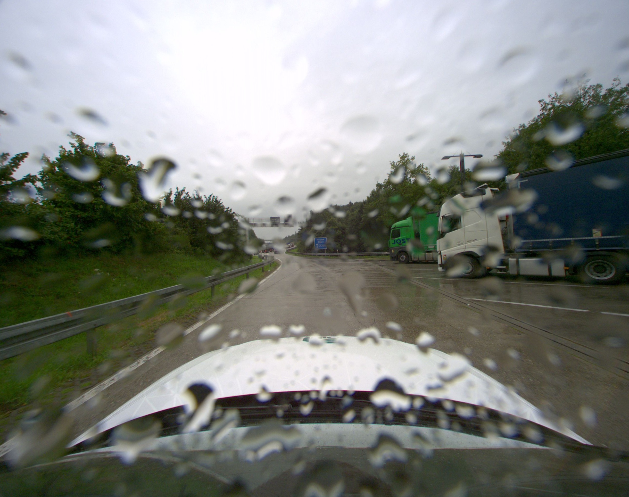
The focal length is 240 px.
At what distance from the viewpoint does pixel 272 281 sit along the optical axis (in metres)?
10.8

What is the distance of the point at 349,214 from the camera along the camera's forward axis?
71539 mm

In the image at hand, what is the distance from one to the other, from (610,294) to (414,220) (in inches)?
545

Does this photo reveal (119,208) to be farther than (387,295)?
Yes

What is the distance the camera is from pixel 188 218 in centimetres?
1533

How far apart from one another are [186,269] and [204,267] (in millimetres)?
2078

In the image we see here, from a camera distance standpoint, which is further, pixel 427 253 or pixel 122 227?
pixel 427 253

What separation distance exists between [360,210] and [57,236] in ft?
186

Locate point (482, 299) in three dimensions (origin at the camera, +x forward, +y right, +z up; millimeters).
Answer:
(6389, 4445, -1395)

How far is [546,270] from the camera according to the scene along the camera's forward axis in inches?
330

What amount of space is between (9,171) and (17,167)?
20 cm

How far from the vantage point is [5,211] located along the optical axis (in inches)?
217

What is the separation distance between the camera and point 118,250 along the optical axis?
977cm

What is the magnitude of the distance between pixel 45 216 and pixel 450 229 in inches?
576

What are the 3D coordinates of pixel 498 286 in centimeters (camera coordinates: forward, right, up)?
(792, 605, -132)

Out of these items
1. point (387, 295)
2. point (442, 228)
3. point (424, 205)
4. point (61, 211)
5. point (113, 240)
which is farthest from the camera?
point (424, 205)

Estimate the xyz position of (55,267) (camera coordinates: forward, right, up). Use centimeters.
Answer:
(664, -743, -56)

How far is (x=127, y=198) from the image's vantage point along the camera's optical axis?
8980 millimetres

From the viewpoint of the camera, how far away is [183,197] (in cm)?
1611

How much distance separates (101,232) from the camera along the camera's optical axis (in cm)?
874

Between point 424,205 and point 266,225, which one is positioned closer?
point 424,205

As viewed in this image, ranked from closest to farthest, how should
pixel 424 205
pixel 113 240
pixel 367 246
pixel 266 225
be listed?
pixel 113 240
pixel 424 205
pixel 266 225
pixel 367 246

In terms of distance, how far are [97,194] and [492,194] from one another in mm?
15183
